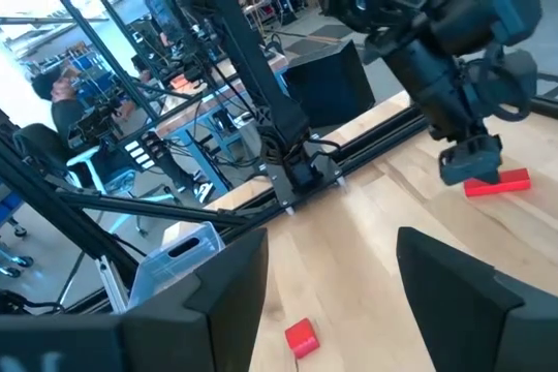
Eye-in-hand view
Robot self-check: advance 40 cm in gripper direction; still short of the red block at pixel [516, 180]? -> no
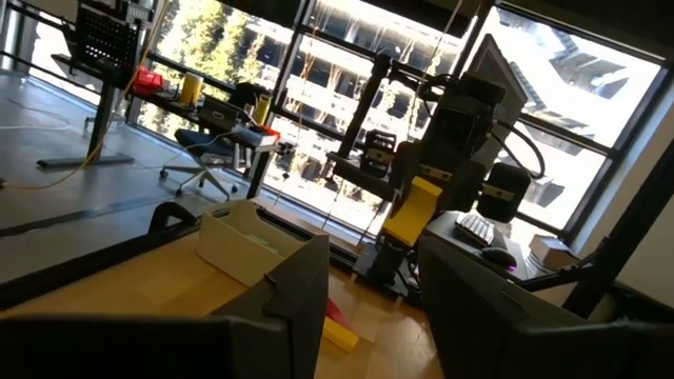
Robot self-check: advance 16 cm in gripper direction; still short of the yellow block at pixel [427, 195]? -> yes
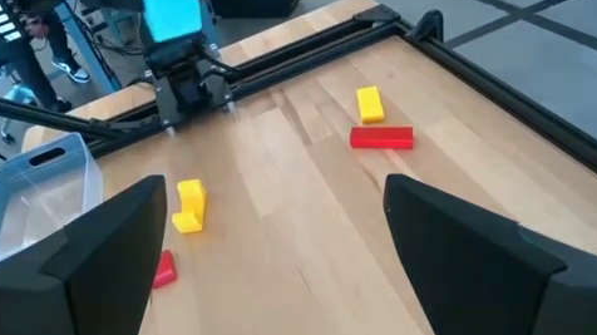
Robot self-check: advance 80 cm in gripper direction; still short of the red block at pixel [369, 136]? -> no
